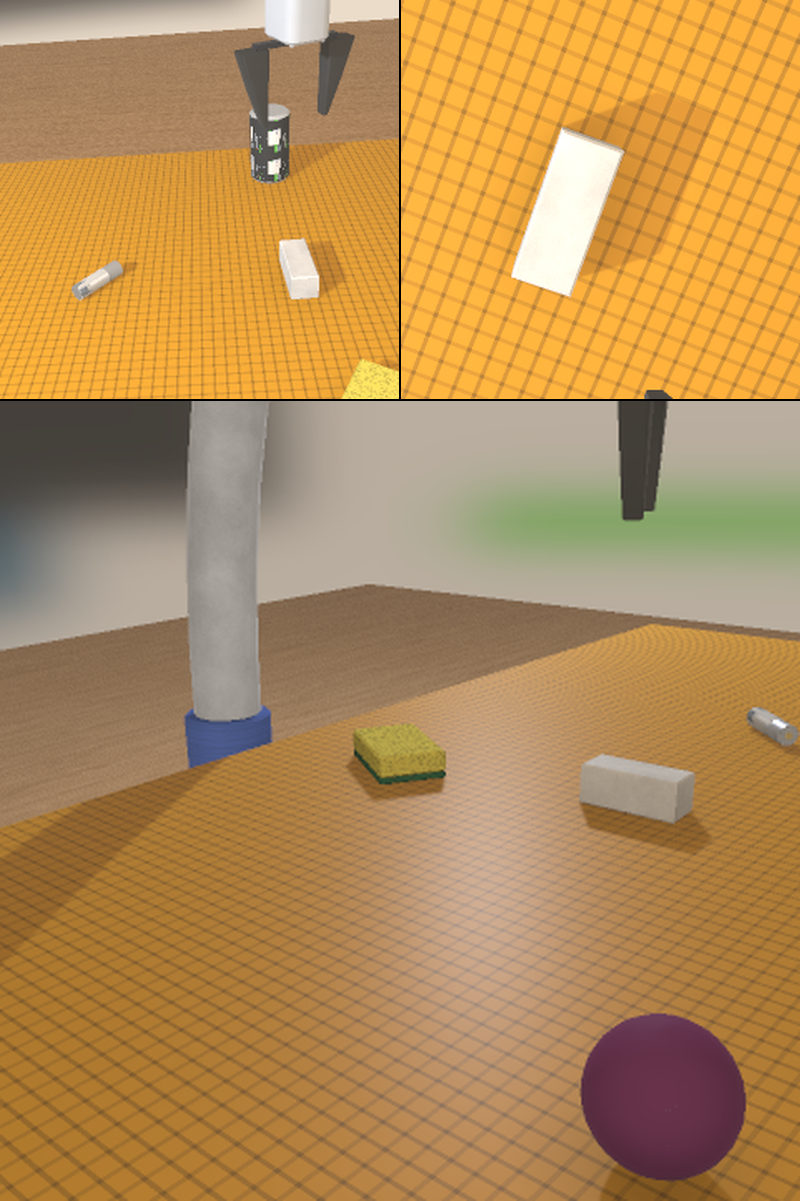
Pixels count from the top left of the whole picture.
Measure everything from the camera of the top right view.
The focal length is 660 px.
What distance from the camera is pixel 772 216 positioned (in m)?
0.395

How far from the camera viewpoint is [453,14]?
1.197ft

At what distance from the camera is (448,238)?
384mm

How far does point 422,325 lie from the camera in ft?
1.282

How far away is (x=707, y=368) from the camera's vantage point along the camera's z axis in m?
0.407

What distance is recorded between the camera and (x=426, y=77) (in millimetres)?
369

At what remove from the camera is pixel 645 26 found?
37.3cm
